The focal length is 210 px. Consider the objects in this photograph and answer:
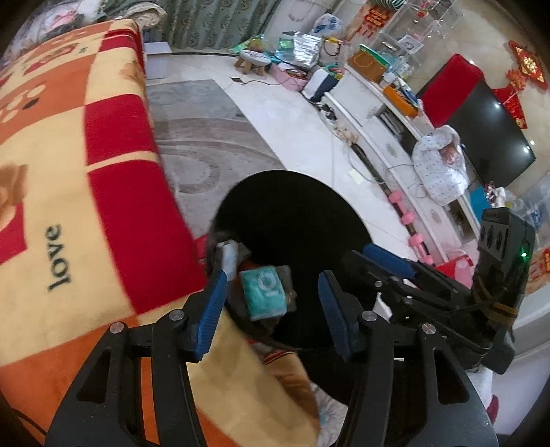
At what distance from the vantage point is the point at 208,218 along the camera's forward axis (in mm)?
705

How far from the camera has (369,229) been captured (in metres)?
1.045

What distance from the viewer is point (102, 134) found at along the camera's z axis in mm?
152

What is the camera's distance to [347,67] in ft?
3.808

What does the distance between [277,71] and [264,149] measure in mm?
1029

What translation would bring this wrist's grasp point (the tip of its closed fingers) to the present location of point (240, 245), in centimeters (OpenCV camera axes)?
(-5.1, -0.2, 21.0)

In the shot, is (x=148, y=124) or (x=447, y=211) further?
(x=447, y=211)

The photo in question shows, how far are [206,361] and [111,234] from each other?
0.112m

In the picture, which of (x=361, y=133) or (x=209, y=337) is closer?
(x=209, y=337)

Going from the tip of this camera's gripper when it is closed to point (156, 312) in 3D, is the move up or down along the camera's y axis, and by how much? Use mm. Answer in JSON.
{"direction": "down", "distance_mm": 22}

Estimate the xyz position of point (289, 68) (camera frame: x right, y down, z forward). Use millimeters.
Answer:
(145, -1311, 1429)

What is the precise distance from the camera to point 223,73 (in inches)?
49.73

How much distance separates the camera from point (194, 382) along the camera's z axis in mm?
102

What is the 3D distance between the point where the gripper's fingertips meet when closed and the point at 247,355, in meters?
0.062

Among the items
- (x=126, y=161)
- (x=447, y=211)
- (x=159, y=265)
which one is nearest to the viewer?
(x=159, y=265)

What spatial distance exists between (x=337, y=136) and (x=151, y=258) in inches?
59.97

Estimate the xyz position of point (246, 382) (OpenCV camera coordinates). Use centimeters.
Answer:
(-1.8, 11.0, 11.8)

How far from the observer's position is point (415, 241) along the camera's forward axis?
1117 mm

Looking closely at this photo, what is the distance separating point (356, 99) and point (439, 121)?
64.6 centimetres

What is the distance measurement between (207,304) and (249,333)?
0.284 ft

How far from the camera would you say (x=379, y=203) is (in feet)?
3.993

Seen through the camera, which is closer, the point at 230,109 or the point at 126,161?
the point at 126,161

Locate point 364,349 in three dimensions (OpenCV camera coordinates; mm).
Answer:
(31, 42, 58)

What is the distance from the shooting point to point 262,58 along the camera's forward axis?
1.326 metres

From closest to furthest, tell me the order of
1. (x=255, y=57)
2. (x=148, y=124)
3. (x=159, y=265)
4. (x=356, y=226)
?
(x=159, y=265), (x=148, y=124), (x=356, y=226), (x=255, y=57)

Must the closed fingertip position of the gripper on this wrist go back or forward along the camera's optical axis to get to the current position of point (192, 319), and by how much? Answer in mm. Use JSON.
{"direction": "back", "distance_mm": 56}

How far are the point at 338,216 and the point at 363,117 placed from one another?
138.6 cm
